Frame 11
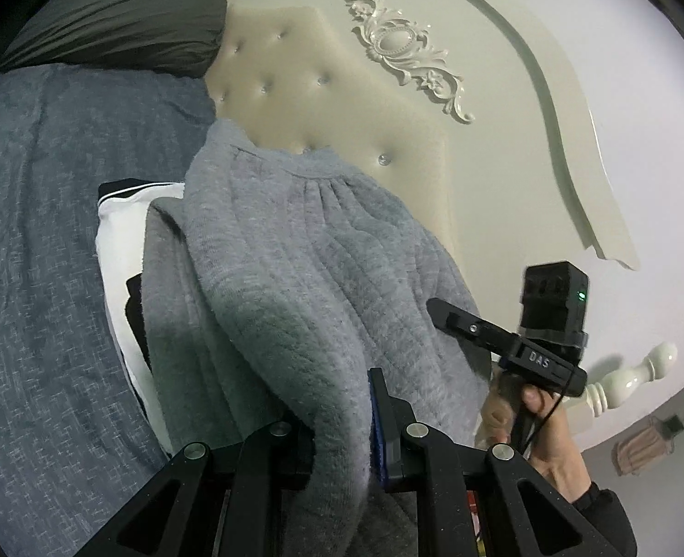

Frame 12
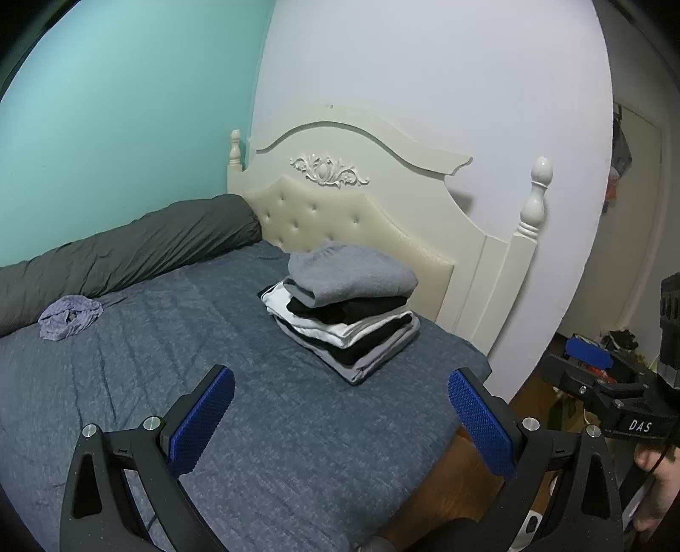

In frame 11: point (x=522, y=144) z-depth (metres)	0.307
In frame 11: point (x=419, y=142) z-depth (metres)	0.368
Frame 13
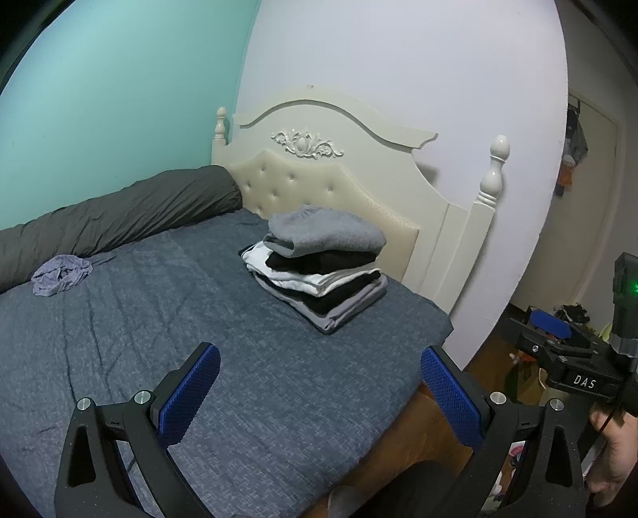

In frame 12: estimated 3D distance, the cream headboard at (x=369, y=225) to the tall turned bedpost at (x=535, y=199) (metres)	0.513
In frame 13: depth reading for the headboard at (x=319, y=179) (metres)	0.875
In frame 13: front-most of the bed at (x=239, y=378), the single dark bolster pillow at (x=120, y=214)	bed
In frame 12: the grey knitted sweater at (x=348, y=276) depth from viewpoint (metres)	0.502
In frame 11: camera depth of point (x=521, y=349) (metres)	0.158
